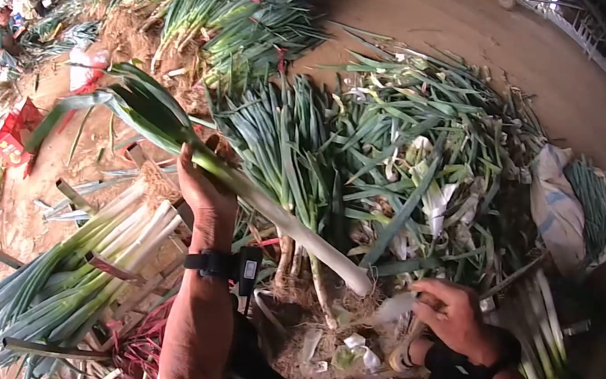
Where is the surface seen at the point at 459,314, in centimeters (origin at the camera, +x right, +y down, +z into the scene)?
(20.9, 16.2, 29.2)

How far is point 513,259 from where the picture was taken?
32.31 inches

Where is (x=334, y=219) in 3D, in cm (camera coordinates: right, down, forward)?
(10.5, 10.0, 90.2)

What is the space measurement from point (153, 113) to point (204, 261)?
26.5 centimetres

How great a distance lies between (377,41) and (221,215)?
5.679ft

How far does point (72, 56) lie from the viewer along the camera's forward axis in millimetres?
1261

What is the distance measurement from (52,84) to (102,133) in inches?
51.30

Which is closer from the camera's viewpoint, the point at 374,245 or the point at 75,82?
the point at 374,245

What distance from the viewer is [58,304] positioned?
18.38 inches

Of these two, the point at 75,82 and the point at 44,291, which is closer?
the point at 44,291

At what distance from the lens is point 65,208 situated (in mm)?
959

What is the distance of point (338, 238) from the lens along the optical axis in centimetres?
90.4

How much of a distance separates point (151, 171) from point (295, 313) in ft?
2.03

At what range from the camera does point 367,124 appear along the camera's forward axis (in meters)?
1.04

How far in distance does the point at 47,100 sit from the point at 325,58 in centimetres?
221.0

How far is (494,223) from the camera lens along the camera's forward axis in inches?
35.04

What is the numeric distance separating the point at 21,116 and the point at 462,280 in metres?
2.59

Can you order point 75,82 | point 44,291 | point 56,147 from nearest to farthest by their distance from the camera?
point 44,291, point 56,147, point 75,82

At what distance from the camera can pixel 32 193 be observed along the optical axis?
0.99m

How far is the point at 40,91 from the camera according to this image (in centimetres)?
152.9

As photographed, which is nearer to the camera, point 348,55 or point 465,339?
point 465,339

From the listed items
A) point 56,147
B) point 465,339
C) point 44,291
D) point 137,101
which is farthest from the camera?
point 56,147

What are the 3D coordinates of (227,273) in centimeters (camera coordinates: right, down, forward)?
(-10.0, 11.5, 35.0)
